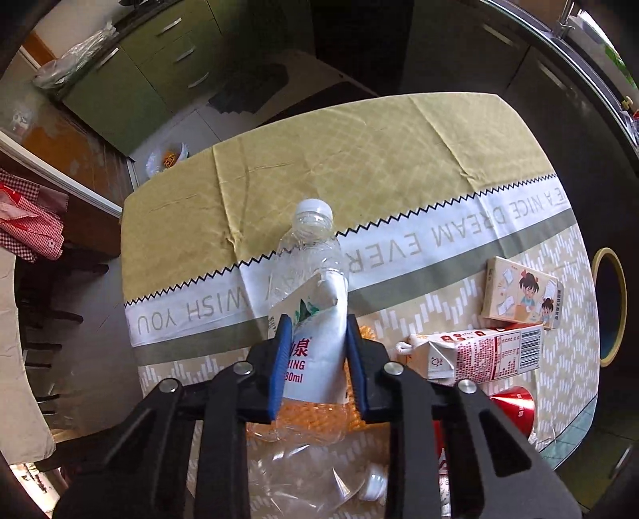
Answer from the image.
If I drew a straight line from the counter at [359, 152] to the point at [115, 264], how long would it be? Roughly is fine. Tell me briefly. Looks like 147 cm.
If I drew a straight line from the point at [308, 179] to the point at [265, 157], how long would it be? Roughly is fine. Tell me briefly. Looks like 5 cm.
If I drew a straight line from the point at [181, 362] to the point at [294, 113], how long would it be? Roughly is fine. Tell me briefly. Looks like 127 cm.
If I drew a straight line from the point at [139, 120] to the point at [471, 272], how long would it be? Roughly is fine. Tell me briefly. Looks like 165 cm.
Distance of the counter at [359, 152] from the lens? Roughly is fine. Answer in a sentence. I'd estimate 23 cm.
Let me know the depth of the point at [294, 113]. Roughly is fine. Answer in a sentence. The point at [294, 113] sits about 112 cm away.
